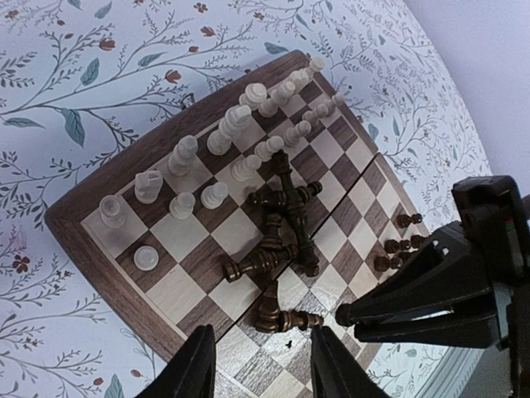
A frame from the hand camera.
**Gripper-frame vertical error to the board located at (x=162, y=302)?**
For the arm to point straight at the board located at (x=162, y=302), its up/down shift in the gripper's frame is 4.9 centimetres down.

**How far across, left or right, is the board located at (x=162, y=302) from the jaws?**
Roughly 6.6 centimetres to the left for the board located at (x=162, y=302).

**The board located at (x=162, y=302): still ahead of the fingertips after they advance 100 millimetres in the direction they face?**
no

